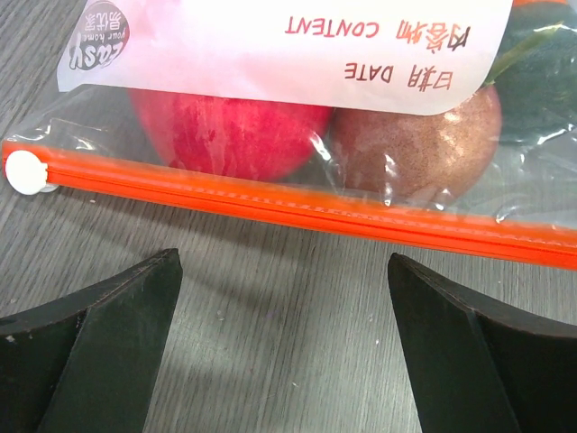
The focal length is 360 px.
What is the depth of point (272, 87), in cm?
9.9
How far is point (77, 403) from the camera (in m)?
0.077
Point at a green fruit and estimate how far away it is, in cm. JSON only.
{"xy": [537, 86], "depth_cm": 10.2}
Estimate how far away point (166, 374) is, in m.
0.141
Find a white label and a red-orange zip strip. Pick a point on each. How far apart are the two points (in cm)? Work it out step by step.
White label: pixel (406, 56), depth: about 9.1 cm
Red-orange zip strip: pixel (534, 244), depth: about 9.7 cm
Offset in the image plane: about 6.2 cm
Depth offset = 9.7 - 9.1 = 0.6 cm
Straight-line distance = sqrt(offset in the image plane^2 + depth offset^2) = sqrt(6.2^2 + 0.6^2) = 6.2 cm
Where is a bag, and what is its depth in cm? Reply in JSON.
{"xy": [411, 124], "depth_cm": 10.3}
